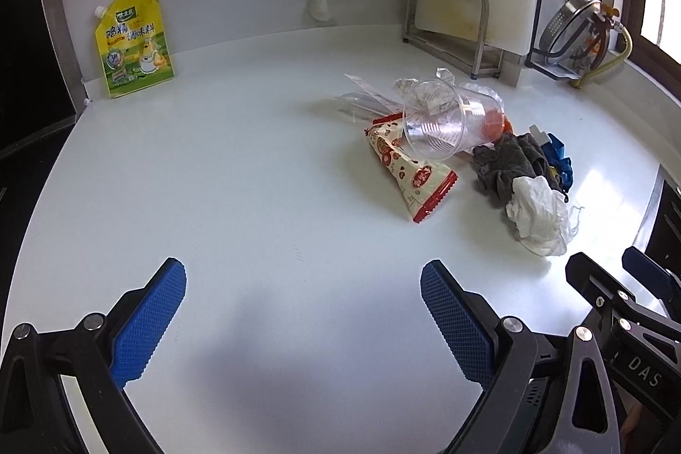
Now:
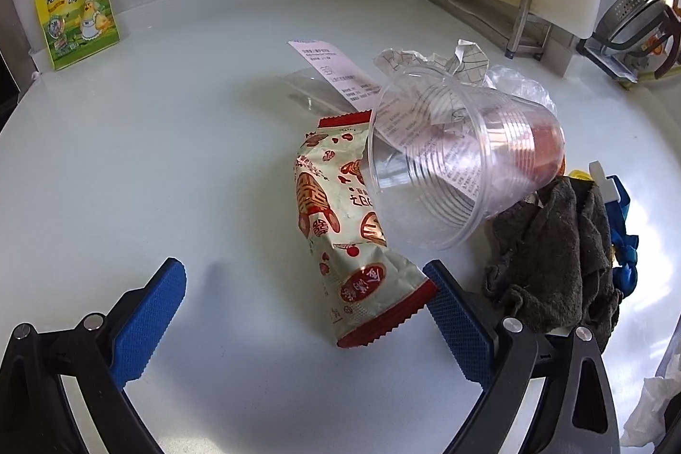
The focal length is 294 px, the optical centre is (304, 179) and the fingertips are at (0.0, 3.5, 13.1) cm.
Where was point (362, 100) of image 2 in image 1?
[392, 107]
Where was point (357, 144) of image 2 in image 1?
[400, 127]
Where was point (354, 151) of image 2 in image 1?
[398, 131]
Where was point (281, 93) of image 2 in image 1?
[332, 108]
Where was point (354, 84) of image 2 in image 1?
[383, 99]
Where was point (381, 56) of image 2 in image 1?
[395, 84]
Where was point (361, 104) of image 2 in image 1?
[393, 109]
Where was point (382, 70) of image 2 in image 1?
[395, 92]
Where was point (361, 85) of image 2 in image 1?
[386, 100]
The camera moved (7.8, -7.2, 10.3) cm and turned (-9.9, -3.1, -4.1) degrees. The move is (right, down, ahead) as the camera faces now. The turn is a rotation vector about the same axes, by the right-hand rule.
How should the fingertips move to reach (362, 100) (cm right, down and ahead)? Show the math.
In image 1: (392, 107)
Lens distortion: too large to triangulate
Depth ≈ 17.2 cm
Right of the camera ≈ 3.6 cm
Down from the camera ≈ -4.8 cm
From the fingertips = (right, down, depth) - fingertips = (3.6, -4.8, 17.2) - (0.0, 3.5, 13.1) = (3.6, -8.3, 4.1) cm
Between the fingers? no
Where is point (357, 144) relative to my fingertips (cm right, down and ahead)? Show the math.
In image 1: (400, 127)
Lens distortion: small
Without the rotation = (400, 127) rotated by (9.9, 3.1, 4.1) degrees = (428, 79)
Disparity in x = 428 - 357 = 71 px
Pixels from centre = 428 - 304 = 124 px
Depth = (focal length × move right - pixels from centre × move ahead) / disparity = (294 × 7.8 - 124 × 10.3) / 71 = (2293.2 - 1277.2) / 71 = 1016 / 71 = 14.3 cm
Right of the camera = (x - centre x) × depth / focal length = (357 - 304) × 14.3 / 294 = 2.6 cm
Down from the camera = (y - centre y) × depth / focal length = (144 - 179) × 14.3 / 294 = -1.7 cm
From the fingertips = (right, down, depth) - fingertips = (2.6, -1.7, 14.3) - (0.0, 3.5, 13.1) = (2.6, -5.2, 1.2) cm
Between the fingers? no
